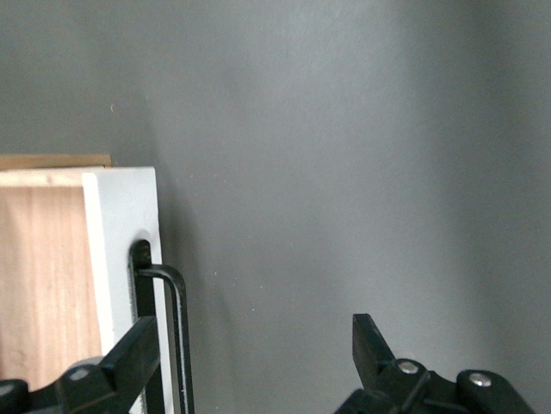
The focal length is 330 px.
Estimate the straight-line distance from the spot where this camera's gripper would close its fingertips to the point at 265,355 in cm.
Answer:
28.6

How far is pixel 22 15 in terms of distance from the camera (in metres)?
0.39

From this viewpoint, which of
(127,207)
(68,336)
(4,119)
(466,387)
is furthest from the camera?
(4,119)

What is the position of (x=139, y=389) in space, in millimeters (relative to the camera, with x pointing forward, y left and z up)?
(130, 55, -70)

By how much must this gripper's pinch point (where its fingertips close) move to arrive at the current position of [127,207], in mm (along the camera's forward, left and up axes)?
(79, 100, 65)

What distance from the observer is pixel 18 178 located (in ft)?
0.76

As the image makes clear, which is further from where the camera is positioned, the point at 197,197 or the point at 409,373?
the point at 197,197

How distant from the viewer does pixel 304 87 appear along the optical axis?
0.36m

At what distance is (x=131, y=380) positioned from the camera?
0.404 ft

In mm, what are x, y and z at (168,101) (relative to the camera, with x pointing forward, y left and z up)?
(384, 127, 126)

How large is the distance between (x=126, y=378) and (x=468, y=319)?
38.6cm

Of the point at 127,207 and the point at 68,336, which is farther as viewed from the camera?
the point at 68,336

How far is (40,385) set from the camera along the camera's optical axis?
1.018 ft

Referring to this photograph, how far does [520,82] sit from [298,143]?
233 mm

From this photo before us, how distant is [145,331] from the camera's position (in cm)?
13.8

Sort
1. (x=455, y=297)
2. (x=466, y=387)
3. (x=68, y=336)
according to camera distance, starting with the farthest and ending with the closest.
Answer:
(x=455, y=297), (x=68, y=336), (x=466, y=387)

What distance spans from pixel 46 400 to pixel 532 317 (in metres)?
0.45

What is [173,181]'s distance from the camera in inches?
15.72

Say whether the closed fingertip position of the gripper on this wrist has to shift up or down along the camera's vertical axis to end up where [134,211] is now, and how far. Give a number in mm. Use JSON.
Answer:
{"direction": "up", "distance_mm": 61}

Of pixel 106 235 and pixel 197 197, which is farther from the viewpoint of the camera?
pixel 197 197

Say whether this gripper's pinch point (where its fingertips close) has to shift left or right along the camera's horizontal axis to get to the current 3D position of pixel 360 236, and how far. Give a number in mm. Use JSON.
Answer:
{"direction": "right", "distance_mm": 104}

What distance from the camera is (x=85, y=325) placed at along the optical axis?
29.8cm

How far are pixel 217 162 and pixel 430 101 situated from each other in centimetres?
24.2

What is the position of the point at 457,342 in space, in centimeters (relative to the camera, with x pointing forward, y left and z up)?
(38.8, -21.1, -15.5)

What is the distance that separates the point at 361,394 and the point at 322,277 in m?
0.31

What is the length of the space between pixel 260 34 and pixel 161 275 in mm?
271

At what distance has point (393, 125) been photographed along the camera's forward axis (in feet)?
1.17
